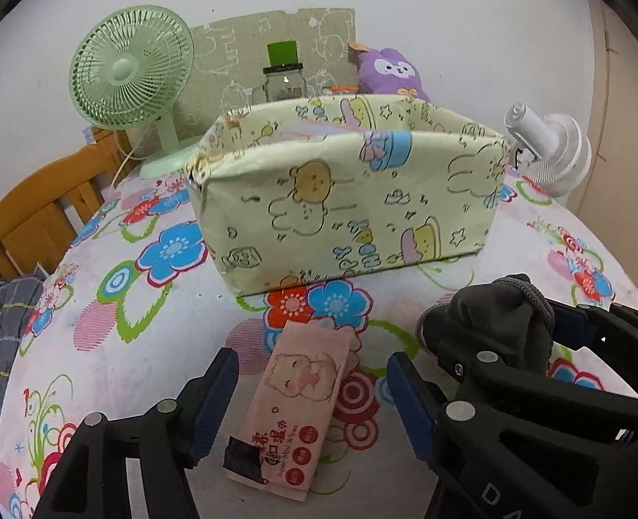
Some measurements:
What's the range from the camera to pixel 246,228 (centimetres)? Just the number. 13
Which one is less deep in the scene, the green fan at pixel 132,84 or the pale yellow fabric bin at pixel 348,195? pale yellow fabric bin
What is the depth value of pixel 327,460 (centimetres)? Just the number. 10
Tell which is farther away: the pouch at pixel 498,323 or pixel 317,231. pixel 317,231
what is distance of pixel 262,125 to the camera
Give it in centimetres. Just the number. 23
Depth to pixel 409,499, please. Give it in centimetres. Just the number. 8
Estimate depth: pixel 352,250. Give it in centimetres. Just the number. 16
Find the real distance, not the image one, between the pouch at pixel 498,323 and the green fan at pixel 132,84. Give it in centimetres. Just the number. 47
